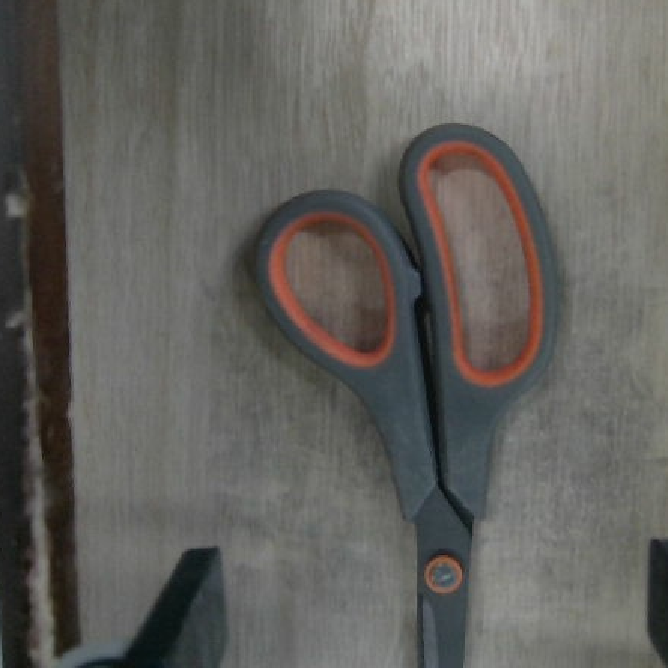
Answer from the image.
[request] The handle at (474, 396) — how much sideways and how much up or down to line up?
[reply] 0.5 inches to the right; 1.2 inches up
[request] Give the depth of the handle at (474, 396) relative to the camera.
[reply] 7.3 inches
